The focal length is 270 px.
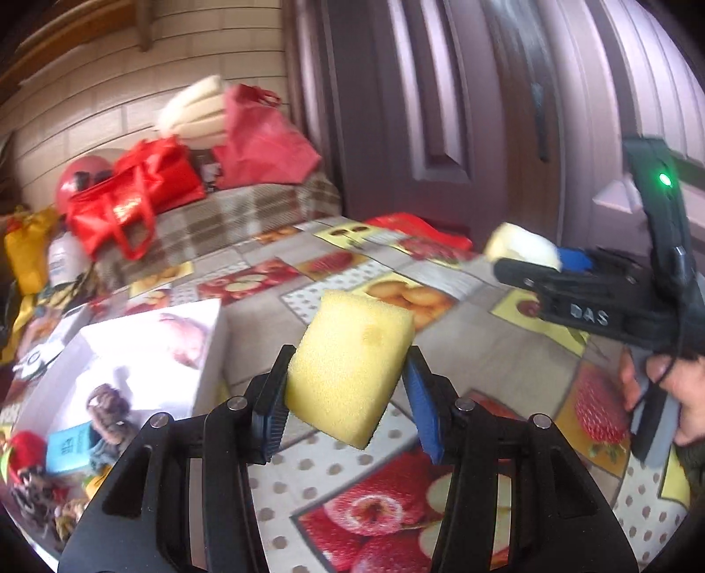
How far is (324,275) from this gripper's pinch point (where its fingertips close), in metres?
0.27

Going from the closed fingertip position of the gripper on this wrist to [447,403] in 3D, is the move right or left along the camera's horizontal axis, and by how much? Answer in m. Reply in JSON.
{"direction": "right", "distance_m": 0.032}

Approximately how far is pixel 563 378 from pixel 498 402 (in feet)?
0.24

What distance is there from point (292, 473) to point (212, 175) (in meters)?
0.86

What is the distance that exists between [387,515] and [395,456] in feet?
0.14

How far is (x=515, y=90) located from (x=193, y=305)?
598mm

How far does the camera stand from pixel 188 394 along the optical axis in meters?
0.20

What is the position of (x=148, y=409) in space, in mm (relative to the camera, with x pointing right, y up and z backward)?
(-182, -110, -179)

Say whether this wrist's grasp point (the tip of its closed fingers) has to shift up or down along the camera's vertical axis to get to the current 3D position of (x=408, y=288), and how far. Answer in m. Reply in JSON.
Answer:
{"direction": "up", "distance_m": 0.034}

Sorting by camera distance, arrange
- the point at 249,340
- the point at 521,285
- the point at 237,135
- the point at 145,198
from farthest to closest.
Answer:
the point at 237,135
the point at 145,198
the point at 249,340
the point at 521,285

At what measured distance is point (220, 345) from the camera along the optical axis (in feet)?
0.79

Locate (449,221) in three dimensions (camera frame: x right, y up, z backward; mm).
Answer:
(290, 193, -725)

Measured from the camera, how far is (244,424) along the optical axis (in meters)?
0.07

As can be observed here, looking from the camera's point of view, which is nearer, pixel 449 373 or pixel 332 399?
pixel 332 399

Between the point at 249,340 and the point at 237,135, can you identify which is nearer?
the point at 249,340

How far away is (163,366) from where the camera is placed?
22.1cm

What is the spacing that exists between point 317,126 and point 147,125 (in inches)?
25.63

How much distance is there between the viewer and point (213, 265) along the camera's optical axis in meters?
0.50

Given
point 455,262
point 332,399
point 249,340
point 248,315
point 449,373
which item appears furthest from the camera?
point 455,262

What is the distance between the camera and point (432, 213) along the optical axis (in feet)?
2.54

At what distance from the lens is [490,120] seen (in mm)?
481

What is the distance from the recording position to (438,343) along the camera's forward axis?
0.24m

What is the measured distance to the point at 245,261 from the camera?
0.50 meters

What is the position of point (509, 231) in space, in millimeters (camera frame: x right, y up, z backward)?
(132, 47, -191)

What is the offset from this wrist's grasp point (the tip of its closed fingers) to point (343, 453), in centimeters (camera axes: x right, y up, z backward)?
(-0.3, -7.3, -2.4)

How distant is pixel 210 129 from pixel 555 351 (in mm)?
900

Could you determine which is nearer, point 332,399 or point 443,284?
point 332,399
